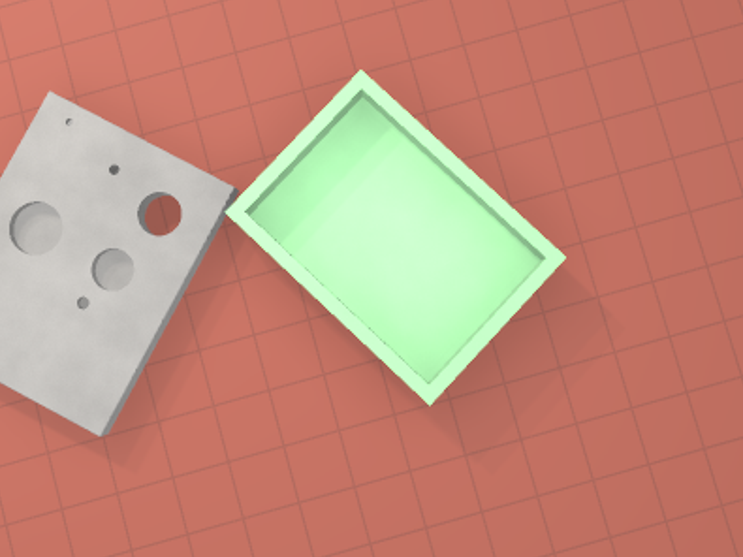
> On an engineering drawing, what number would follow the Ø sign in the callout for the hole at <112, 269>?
Roughly 2.6 centimetres
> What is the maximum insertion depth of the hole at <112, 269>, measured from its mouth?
Roughly 0.7 centimetres
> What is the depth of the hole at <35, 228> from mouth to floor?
Roughly 0.6 centimetres
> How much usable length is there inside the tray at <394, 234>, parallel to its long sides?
Roughly 14.7 centimetres
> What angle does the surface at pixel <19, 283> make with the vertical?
Roughly 90°
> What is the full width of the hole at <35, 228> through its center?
Roughly 3.2 centimetres
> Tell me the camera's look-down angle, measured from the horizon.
Roughly 87°
